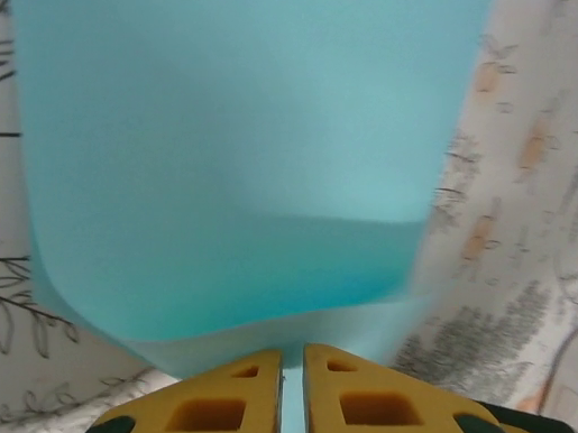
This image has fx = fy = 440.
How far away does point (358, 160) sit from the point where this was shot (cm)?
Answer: 10.2 cm
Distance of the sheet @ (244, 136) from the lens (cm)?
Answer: 8.3 cm
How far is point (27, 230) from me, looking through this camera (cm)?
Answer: 6.8 cm
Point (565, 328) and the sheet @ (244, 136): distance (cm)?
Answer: 24.1 cm
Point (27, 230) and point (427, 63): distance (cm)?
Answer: 9.0 cm
